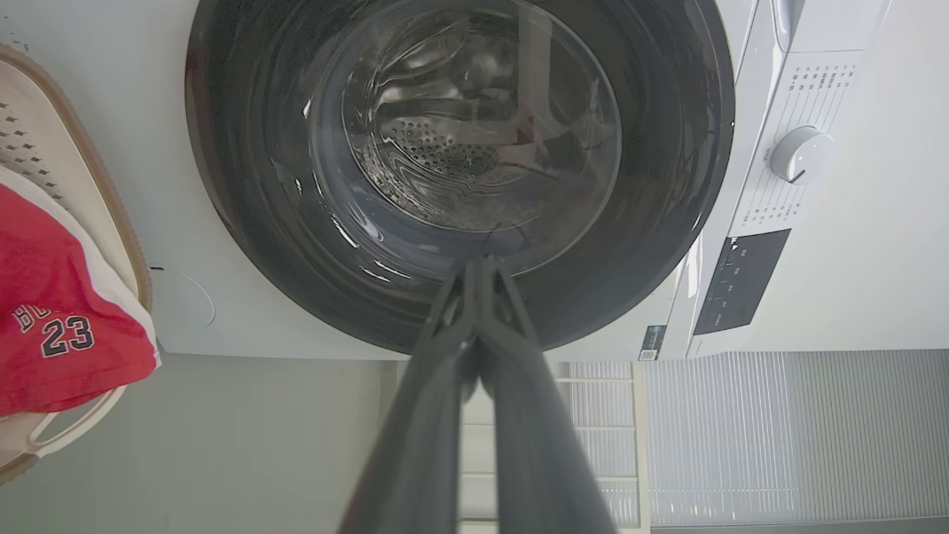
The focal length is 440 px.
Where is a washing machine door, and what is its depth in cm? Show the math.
Pixel: (268, 109)
Endpoints: (191, 142), (729, 142)
Span in the image = 729 - 191 = 538 px
True span ≈ 48.3 cm
Depth = focal length × true span / span in the image = 440 × 48.3 / 538 = 39.5 cm
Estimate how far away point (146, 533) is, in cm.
61.1
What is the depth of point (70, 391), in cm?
36.8
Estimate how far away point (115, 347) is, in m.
0.39
